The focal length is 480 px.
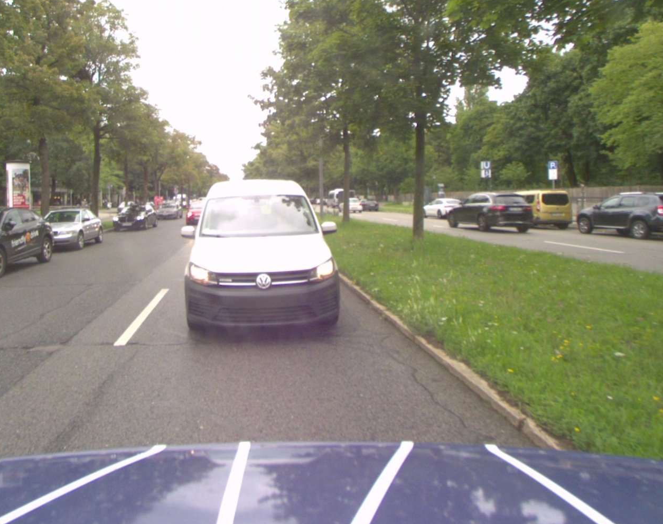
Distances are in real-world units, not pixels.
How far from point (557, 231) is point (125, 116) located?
21511mm

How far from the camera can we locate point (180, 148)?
45779 mm

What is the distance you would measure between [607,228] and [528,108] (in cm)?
4451

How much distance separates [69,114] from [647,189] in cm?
4605

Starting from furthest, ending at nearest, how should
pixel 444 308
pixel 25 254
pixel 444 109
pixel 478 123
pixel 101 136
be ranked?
pixel 478 123 > pixel 101 136 > pixel 444 109 > pixel 25 254 > pixel 444 308

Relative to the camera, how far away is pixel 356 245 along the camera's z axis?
12.7 m

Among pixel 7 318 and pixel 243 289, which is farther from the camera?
pixel 7 318

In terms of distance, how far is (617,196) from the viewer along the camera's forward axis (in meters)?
48.7

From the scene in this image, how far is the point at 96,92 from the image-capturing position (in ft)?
64.7

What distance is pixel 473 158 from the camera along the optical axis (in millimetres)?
79263

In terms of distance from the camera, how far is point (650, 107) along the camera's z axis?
3356cm

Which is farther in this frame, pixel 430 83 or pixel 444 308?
pixel 430 83

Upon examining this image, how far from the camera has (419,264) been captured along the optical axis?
10023 mm

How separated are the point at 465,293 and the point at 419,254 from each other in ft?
12.6

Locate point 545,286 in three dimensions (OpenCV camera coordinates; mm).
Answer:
(3196, 330, 8350)

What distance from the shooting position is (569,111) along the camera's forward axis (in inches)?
2268

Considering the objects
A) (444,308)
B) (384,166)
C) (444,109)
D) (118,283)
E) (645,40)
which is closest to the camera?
(645,40)

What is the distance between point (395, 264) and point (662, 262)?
711 cm

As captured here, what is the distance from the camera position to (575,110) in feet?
172

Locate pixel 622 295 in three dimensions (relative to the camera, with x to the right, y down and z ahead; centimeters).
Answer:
(392, 41, 769)

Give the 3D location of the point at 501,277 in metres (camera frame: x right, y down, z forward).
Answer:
(2.71, 0.21, 8.79)

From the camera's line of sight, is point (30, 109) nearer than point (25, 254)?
No

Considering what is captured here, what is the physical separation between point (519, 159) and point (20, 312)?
7087 cm
